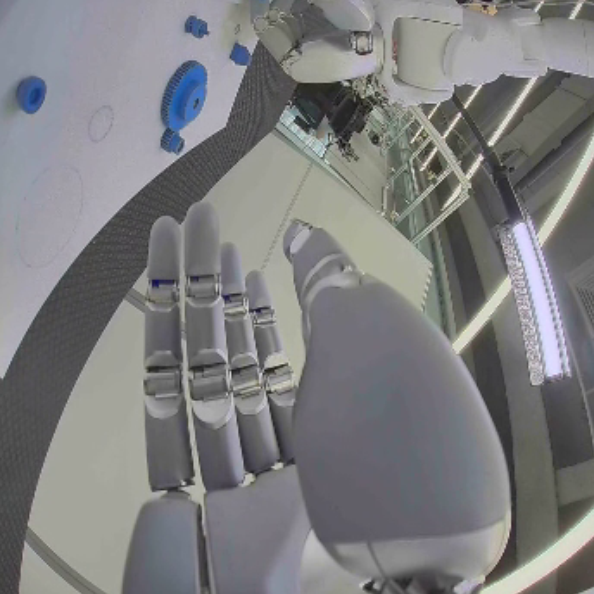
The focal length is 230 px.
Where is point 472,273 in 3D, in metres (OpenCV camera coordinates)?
(2.123, -0.275, 2.366)

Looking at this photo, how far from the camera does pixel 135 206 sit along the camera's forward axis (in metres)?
0.250

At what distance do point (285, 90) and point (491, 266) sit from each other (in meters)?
2.736

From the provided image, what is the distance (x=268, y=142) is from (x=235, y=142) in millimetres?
846

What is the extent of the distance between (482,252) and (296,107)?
2.462 m

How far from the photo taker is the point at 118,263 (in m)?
0.267

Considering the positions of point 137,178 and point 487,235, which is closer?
point 137,178

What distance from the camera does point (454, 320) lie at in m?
2.406

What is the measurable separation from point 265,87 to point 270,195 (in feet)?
2.733

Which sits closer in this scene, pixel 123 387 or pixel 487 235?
pixel 123 387

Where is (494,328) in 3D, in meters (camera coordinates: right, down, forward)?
(2.124, 0.234, 1.955)

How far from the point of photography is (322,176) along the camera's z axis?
128.0cm

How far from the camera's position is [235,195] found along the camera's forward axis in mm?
1181

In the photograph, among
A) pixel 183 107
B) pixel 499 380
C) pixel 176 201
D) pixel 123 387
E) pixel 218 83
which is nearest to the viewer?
pixel 183 107

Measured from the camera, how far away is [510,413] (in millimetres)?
1510

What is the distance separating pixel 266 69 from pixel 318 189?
0.947 meters

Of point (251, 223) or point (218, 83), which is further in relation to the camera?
point (251, 223)

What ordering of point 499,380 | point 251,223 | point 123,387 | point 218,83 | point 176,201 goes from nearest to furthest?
point 218,83 < point 176,201 < point 123,387 < point 251,223 < point 499,380

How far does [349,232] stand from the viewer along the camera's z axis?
1331 mm

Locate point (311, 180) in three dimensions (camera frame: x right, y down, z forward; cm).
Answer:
(7.4, -52.8, 127.7)

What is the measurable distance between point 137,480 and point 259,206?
1.161 m

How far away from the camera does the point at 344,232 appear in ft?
4.352

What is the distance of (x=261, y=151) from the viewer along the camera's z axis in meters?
1.216
